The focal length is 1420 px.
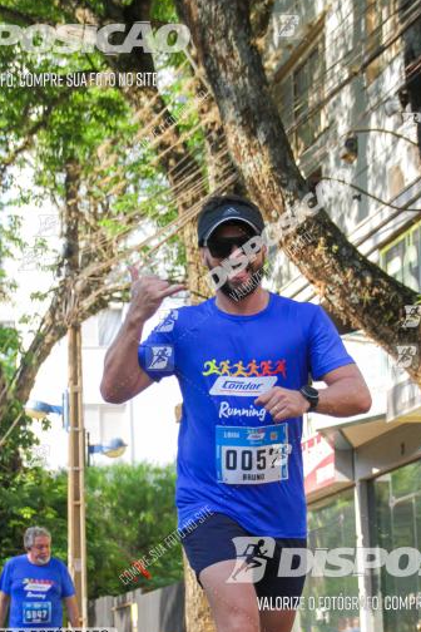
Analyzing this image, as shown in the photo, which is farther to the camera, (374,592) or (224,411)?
(374,592)

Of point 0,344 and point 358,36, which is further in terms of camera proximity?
point 0,344

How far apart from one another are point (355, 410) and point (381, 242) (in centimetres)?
1420

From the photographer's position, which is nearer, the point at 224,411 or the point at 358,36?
the point at 224,411

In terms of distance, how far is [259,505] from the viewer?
5.03m

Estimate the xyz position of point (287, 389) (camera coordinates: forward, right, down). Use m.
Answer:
(5.05, 0.27, 0.26)

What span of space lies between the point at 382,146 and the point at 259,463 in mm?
14725

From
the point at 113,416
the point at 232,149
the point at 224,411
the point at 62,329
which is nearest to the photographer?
the point at 224,411

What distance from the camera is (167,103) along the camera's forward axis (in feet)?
59.5

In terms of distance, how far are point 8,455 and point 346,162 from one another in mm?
10313

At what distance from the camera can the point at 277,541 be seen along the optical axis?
5.02 m

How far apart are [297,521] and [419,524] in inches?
539

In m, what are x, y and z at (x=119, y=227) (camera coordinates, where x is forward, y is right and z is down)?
(22.14, -1.41, -1.37)

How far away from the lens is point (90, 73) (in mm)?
19326

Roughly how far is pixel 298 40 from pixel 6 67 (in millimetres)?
5524

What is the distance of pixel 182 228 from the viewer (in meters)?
18.4

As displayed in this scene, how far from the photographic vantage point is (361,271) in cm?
1080

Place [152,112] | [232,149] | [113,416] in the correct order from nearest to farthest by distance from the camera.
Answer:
[232,149] < [152,112] < [113,416]

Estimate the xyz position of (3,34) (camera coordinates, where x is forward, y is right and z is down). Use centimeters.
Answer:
(1905, -274, -371)

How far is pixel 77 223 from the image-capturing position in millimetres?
24308

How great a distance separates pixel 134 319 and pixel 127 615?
92.1ft

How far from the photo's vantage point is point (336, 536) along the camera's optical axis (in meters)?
21.9

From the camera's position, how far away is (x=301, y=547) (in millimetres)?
5137
